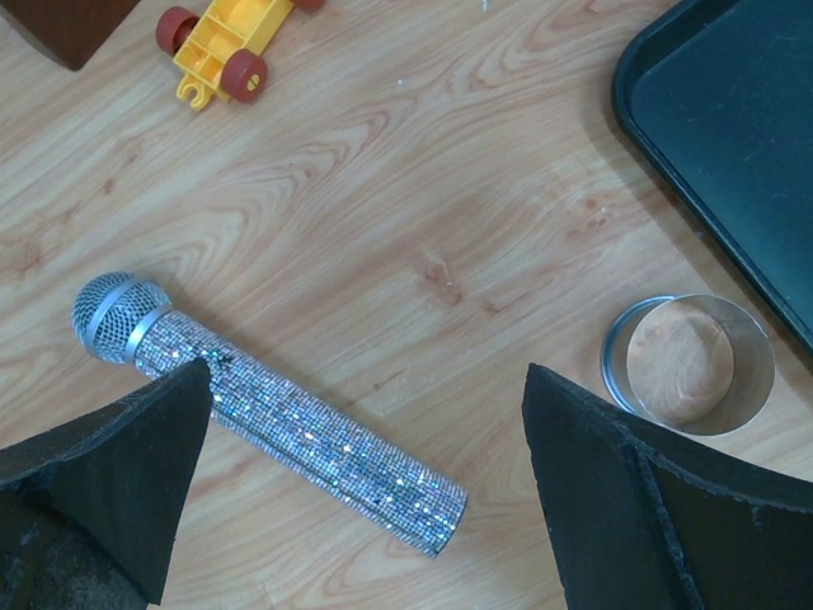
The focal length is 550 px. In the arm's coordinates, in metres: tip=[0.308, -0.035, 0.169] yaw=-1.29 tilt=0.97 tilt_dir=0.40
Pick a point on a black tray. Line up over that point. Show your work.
Black tray: pixel (757, 79)
Where the gripper would land: (411, 363)
Gap right in the image ≈ 0.184 m
Gap up in the image ≈ 0.153 m
Image right, in the arm's axes = (cos(yaw), sin(yaw)) = (cos(-1.29), sin(-1.29)) = (0.277, -0.961)
Image up, in the arm's axes = (-sin(yaw), cos(yaw)) = (0.961, 0.277)
Move = gap right × image right + gap up × image up = 0.184 × (0.277, -0.961) + 0.153 × (0.961, 0.277) = (0.198, -0.134) m
New position = tip + move = (0.308, -0.035) + (0.198, -0.134) = (0.506, -0.169) m
Length of the move = √(0.198² + (-0.134)²) = 0.239 m
Already lined up (within 0.02 m)? 0.239 ≥ 0.02, so no
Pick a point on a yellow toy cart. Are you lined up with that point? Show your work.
Yellow toy cart: pixel (215, 45)
Where the gripper would land: (411, 363)
Gap right in the image ≈ -0.108 m
Gap up in the image ≈ 0.175 m
Image right, in the arm's axes = (cos(yaw), sin(yaw)) = (cos(-1.29), sin(-1.29)) = (0.277, -0.961)
Image up, in the arm's axes = (-sin(yaw), cos(yaw)) = (0.961, 0.277)
Move = gap right × image right + gap up × image up = -0.108 × (0.277, -0.961) + 0.175 × (0.961, 0.277) = (0.138, 0.152) m
New position = tip + move = (0.308, -0.035) + (0.138, 0.152) = (0.446, 0.117) m
Length of the move = √(0.138² + 0.152²) = 0.205 m
Lined up (within 0.02 m)? 0.205 ≥ 0.02, so no
